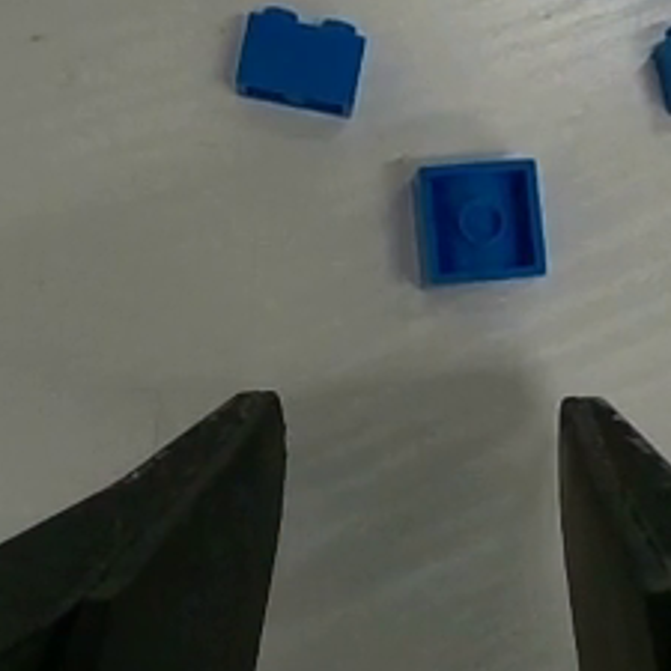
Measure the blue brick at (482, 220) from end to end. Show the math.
Actual size ~ 1.7 cm
Edge pixels: (420, 226), (542, 216)
Size in the image = sqrt((542 - 420)**2 + (226 - 216)**2) = 122 px
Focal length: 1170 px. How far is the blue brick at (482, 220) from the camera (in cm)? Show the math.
Depth = focal length * actual size / size in the image = 1170 * 1.7 / 122 = 16.3 cm
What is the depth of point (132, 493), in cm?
10.7
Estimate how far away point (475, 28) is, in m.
0.165
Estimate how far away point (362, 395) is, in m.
0.159
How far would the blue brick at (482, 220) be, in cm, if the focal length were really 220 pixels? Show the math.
Depth = focal length * actual size / size in the image = 220 * 1.7 / 122 = 3.1 cm
